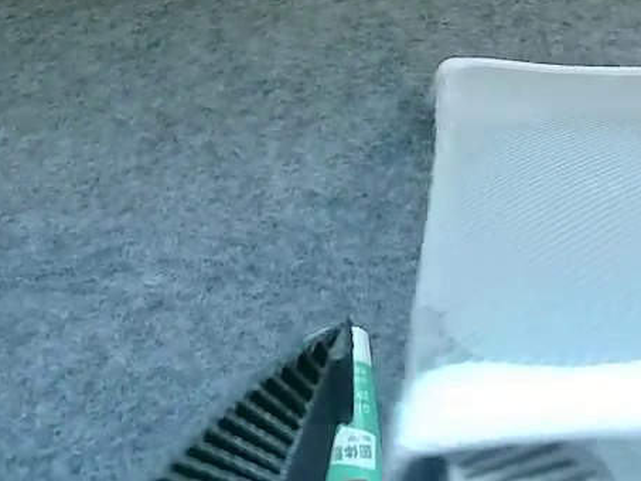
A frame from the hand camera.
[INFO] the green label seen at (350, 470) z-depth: 0.18 meters
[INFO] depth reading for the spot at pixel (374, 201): 0.25 meters
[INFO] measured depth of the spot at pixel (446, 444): 0.09 meters
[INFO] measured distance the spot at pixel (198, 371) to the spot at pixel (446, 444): 0.14 meters
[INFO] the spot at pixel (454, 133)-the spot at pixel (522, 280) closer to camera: the spot at pixel (522, 280)
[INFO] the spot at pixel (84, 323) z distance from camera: 0.24 meters
